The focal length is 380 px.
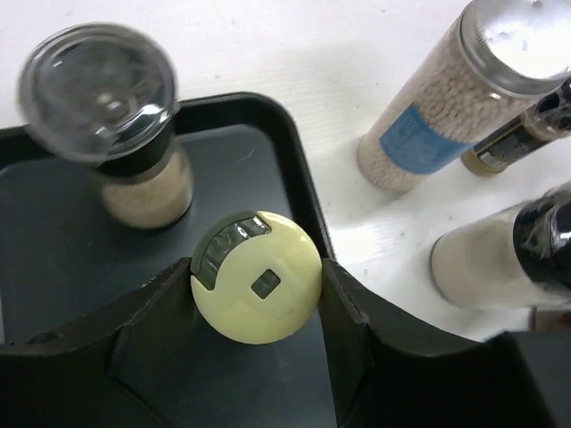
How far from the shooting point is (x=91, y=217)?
0.267 m

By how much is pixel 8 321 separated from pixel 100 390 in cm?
23.3

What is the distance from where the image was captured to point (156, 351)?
9.5 centimetres

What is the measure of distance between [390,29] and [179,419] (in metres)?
0.367

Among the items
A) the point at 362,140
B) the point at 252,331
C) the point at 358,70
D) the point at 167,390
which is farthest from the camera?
the point at 358,70

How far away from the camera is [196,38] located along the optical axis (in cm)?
32.3

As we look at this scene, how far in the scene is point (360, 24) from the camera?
0.357 m

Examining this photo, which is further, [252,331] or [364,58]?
[364,58]

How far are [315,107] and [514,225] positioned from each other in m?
0.175

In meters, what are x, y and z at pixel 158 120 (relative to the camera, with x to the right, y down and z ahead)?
(-0.053, -0.039, 0.158)

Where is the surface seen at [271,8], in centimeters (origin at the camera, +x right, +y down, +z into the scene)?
(-1.2, -18.3, 34.5)

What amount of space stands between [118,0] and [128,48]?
208 mm

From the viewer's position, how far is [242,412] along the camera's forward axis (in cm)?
24.9

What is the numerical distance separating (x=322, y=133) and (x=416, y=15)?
0.532 feet

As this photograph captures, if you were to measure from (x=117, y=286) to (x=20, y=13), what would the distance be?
23.8 cm

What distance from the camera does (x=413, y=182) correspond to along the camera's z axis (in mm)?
290

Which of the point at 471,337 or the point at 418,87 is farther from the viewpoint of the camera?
the point at 471,337

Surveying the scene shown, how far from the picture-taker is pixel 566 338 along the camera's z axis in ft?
0.111

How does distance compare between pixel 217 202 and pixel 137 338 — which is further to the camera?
pixel 217 202

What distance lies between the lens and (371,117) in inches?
13.03

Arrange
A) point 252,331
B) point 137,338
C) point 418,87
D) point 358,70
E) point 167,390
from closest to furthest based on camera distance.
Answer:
1. point 137,338
2. point 167,390
3. point 252,331
4. point 418,87
5. point 358,70

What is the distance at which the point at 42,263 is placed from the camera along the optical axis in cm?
25.3

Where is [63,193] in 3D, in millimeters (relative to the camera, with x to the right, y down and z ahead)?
(-160, -15, 268)
